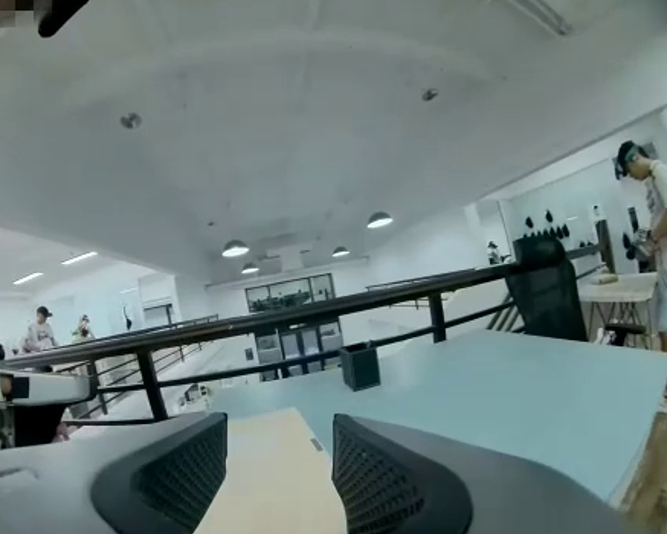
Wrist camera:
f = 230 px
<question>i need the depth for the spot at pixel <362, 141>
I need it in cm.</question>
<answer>I'd estimate 383.2 cm.</answer>
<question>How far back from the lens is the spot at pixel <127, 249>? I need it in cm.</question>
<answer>268.0 cm.</answer>
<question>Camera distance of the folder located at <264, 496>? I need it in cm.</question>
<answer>19.0 cm from the camera.</answer>
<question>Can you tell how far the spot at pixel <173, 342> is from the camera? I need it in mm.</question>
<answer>The spot at pixel <173, 342> sits about 753 mm away.</answer>
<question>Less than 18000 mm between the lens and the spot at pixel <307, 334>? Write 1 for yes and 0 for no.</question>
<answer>1</answer>
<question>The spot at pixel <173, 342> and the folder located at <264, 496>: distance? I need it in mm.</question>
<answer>Around 808 mm, point to point.</answer>
